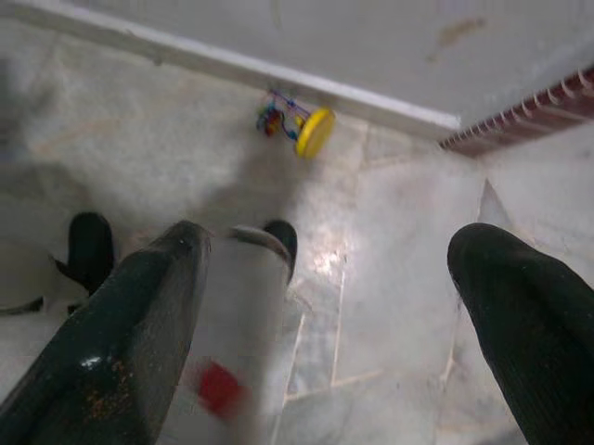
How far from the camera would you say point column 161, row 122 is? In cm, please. 63.9 cm
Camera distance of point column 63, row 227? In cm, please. 65.2 cm
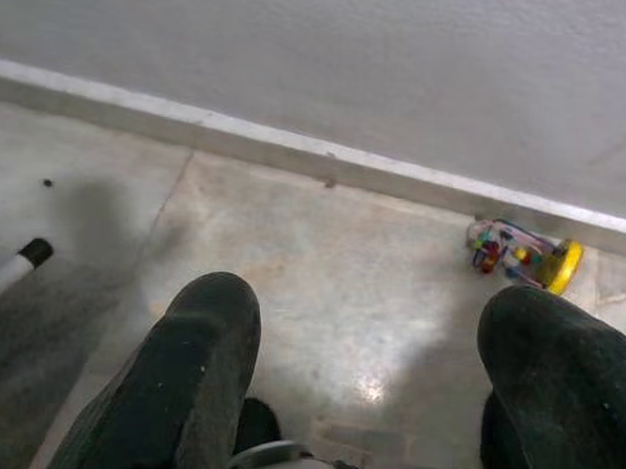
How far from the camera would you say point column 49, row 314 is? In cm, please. 62.4 cm
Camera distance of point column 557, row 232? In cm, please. 65.6 cm
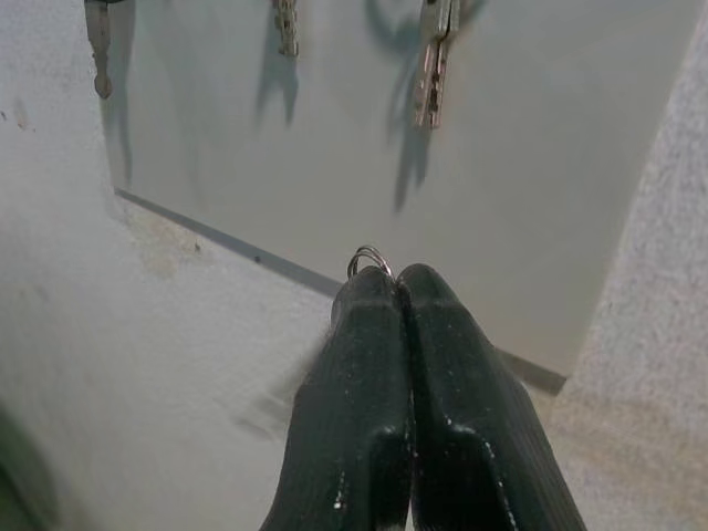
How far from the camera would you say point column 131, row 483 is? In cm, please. 50.8 cm
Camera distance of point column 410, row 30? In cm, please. 14.1 cm
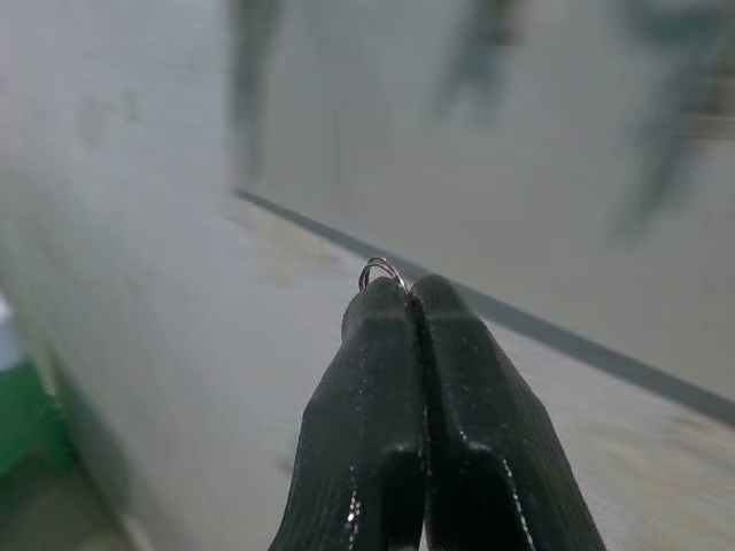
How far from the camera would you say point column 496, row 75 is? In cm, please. 15.6 cm
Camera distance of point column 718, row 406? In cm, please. 14.1 cm
